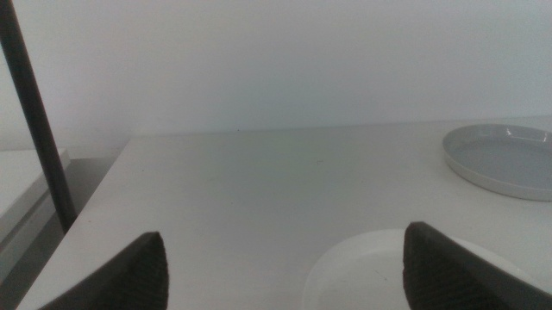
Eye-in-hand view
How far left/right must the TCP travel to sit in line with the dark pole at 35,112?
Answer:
left by 0.241 m
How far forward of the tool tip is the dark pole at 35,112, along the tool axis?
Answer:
0.281 m
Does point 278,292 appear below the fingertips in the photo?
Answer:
yes
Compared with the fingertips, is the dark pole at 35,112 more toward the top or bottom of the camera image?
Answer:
top
